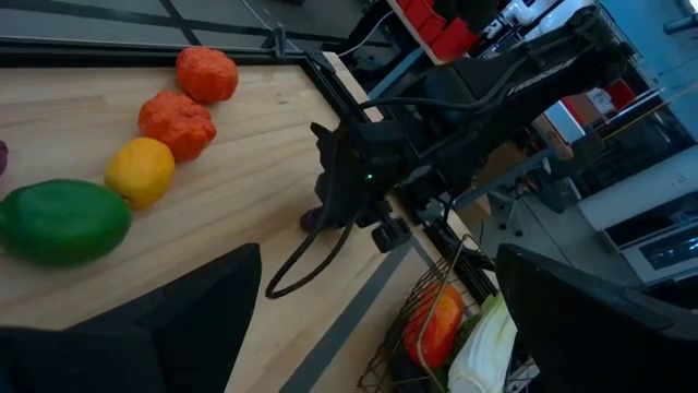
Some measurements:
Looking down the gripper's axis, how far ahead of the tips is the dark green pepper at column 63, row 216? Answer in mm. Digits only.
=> 134
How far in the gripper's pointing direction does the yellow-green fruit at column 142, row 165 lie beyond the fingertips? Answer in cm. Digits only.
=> 22.0
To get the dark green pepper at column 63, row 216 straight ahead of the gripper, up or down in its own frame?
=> down
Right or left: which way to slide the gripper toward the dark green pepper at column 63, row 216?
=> left
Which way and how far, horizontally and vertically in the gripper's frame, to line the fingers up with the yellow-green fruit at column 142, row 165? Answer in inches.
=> left by 8.1 / down by 1.0
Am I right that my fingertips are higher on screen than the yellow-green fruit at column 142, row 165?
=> no
